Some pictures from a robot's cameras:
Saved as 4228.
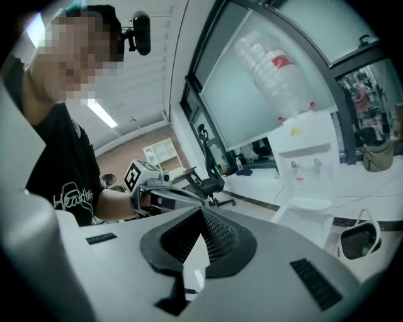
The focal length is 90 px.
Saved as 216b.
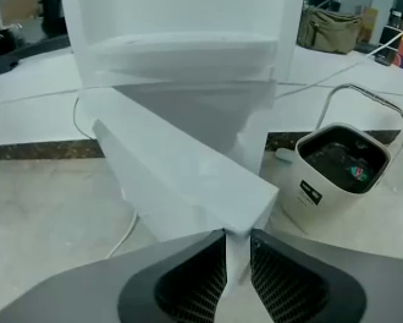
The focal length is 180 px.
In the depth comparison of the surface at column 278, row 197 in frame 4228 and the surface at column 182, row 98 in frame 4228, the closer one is the surface at column 278, row 197 in frame 4228.
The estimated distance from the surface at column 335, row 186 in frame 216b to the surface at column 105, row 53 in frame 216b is 0.43 metres.
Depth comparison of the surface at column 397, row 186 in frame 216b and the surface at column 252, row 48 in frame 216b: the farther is the surface at column 397, row 186 in frame 216b.
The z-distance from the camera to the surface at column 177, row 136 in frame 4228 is 3.29 metres.
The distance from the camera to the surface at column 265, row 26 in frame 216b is 0.19 metres.
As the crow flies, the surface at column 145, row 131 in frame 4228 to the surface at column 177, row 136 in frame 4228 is 1.18 metres.
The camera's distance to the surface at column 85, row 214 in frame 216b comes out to 0.55 metres.
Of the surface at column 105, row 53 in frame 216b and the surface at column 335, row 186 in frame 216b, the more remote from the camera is the surface at column 335, row 186 in frame 216b.
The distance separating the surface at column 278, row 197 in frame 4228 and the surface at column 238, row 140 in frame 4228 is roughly 0.99 metres.
